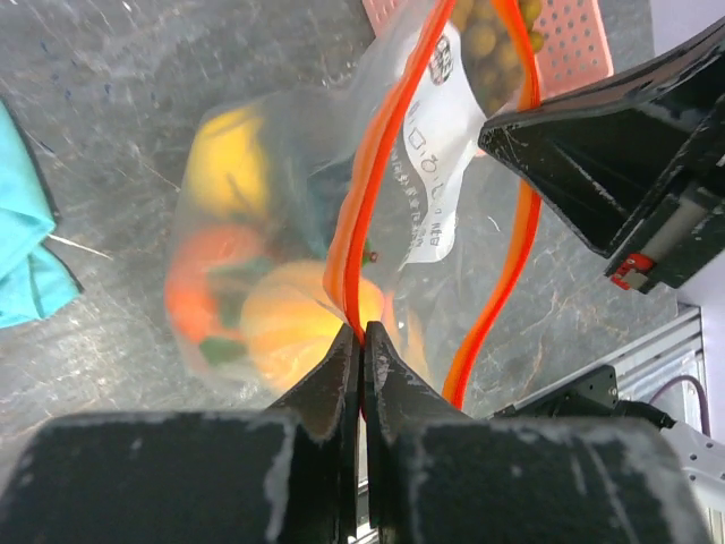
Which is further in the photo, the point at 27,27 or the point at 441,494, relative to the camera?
the point at 27,27

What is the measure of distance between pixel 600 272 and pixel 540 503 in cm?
63.8

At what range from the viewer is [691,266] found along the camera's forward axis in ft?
0.48

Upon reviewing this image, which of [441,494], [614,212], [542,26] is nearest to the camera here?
[441,494]

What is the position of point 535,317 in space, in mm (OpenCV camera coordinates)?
(206, 58, 549)

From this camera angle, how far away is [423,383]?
0.09 meters

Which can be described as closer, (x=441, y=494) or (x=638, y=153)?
(x=441, y=494)

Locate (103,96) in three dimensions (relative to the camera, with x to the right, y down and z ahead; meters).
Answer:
(-0.206, -0.135, 0.338)

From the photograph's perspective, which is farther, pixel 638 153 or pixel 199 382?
pixel 199 382

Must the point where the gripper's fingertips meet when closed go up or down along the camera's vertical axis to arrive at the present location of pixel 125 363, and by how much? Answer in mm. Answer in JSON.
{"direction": "down", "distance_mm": 57}

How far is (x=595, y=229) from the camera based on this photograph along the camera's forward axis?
181mm

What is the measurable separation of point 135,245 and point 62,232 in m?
0.05

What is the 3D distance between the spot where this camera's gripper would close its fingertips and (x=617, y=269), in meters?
0.10

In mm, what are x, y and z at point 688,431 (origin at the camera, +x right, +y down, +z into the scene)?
(308, 155, 422)

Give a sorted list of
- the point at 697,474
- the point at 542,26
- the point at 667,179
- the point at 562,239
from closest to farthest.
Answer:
1. the point at 667,179
2. the point at 697,474
3. the point at 542,26
4. the point at 562,239

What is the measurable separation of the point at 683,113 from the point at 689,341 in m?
0.70

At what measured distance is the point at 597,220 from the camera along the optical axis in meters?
0.18

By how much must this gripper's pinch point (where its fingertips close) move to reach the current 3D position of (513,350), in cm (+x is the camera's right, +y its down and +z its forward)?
(17.8, 7.8, 39.0)

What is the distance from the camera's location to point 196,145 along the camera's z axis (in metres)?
0.37

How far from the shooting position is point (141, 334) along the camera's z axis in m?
0.36

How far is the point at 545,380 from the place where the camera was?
1.861 ft

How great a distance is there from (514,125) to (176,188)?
0.28m

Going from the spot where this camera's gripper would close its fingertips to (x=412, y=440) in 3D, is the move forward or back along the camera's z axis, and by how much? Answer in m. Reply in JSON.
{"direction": "back", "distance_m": 0.116}

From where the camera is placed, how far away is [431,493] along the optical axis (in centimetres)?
3.0

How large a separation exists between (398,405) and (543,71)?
53.6 centimetres

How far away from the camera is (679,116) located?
0.14 meters

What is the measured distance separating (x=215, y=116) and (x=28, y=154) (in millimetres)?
139
